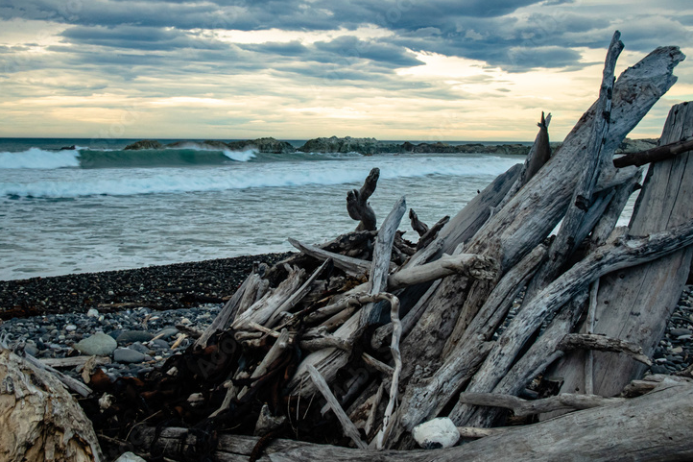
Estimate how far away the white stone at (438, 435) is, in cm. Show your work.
Opposite edges: (411, 432), (459, 432)
Real span ≈ 24.0 cm
Apparent span = 459 − 411 = 48 px
Focal length ≈ 590 px
Depth = focal length × real span / apparent span = 590 × 24.0 / 48 = 295.0 cm
